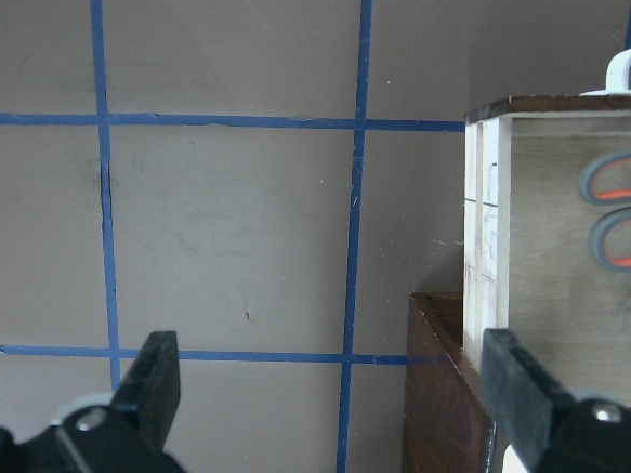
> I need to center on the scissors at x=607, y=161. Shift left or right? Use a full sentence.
From the hand's current position, the scissors at x=607, y=161 is to the right.
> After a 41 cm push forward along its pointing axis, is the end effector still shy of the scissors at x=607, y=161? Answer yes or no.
No
